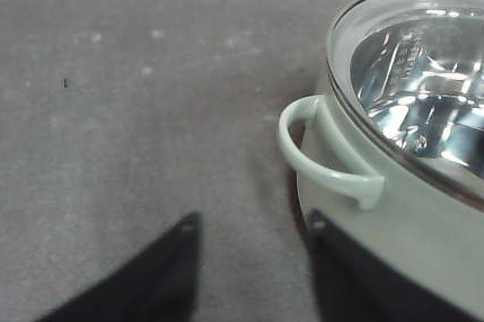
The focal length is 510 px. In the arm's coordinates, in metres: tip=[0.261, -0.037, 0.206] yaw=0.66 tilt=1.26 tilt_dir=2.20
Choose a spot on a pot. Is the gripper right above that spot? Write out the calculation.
Pot: pixel (452, 149)
Going straight down, the gripper lands: below the picture
Error right in the picture ~ 0.179 m
Error up in the picture ~ 0.236 m
Picture right, in the arm's axes = (cos(yaw), sin(yaw)) = (cos(0.66), sin(0.66)) = (0.790, 0.613)
Picture up, in the arm's axes = (-sin(yaw), cos(yaw)) = (-0.613, 0.790)
Move = error right * picture right + error up * picture up = 0.179 * (0.790, 0.613) + 0.236 * (-0.613, 0.790) = (-0.003, 0.296) m
Target = tip + move = (0.261, -0.037) + (-0.003, 0.296) = (0.258, 0.259) m
Length of the move = sqrt((-0.003)**2 + 0.296**2) = 0.296 m
Lined up (within 0.02 m)? 0.296 >= 0.02, so no
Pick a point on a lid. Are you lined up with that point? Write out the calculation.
Lid: pixel (475, 81)
Going straight down, the gripper lands: below the picture
Error right in the picture ~ 0.184 m
Error up in the picture ~ 0.252 m
Picture right, in the arm's axes = (cos(yaw), sin(yaw)) = (cos(0.66), sin(0.66)) = (0.790, 0.613)
Picture up, in the arm's axes = (-sin(yaw), cos(yaw)) = (-0.613, 0.790)
Move = error right * picture right + error up * picture up = 0.184 * (0.790, 0.613) + 0.252 * (-0.613, 0.790) = (-0.009, 0.312) m
Target = tip + move = (0.261, -0.037) + (-0.009, 0.312) = (0.252, 0.275) m
Length of the move = sqrt((-0.009)**2 + 0.312**2) = 0.312 m
Lined up (within 0.02 m)? 0.312 >= 0.02, so no
